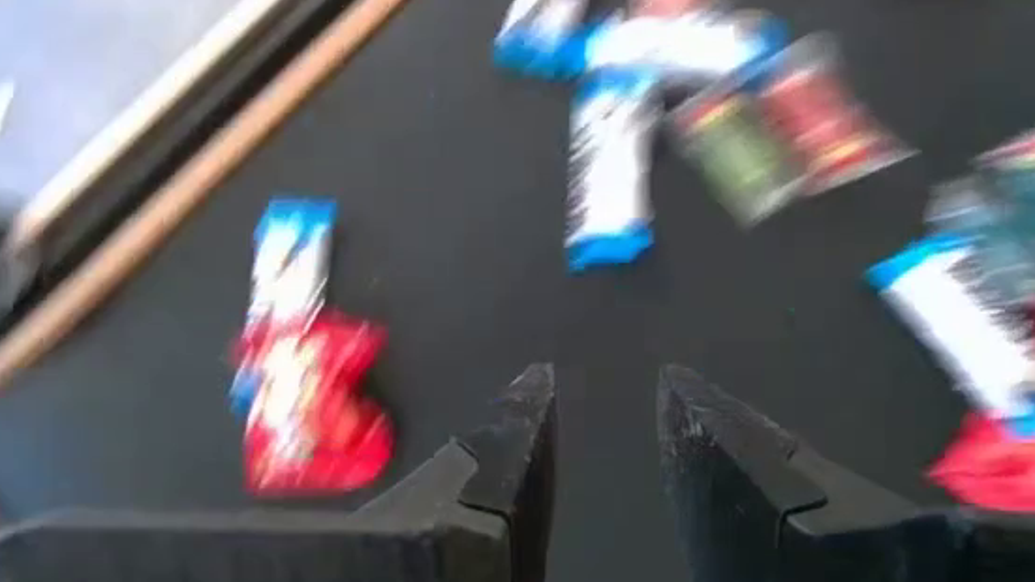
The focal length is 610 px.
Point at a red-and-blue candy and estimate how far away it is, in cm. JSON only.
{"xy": [301, 370], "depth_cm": 26.8}
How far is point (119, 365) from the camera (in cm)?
29.3
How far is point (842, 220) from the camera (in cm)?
28.6
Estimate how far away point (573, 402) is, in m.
0.281
